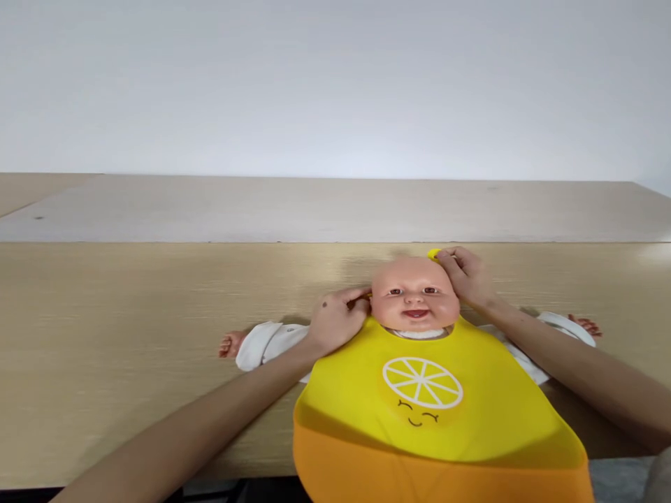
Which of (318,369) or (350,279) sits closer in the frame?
(318,369)

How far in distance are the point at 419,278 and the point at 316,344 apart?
15.3cm

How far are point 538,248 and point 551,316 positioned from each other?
22.5cm

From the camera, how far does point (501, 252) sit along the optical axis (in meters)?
0.407

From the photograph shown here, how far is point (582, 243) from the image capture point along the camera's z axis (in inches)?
16.05

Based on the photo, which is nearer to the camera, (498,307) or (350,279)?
(498,307)

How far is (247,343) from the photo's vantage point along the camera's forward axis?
0.283 metres

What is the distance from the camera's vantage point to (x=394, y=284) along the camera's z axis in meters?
0.247

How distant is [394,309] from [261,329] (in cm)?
17.7

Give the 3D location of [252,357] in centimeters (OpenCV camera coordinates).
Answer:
(-9.6, 16.7, 27.7)

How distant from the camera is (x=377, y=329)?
0.265 m

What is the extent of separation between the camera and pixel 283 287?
0.390m

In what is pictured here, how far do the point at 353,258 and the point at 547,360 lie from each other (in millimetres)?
335

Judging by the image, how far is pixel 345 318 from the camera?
26.3 cm

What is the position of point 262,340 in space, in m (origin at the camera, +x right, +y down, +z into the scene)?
(-0.086, 0.144, 0.282)

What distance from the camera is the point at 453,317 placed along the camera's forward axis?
8.94 inches

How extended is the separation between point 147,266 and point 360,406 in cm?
45.3

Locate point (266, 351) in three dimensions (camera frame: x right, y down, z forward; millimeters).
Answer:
(-80, 159, 277)

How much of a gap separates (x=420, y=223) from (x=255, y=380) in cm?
47.6

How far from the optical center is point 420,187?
59.9 centimetres
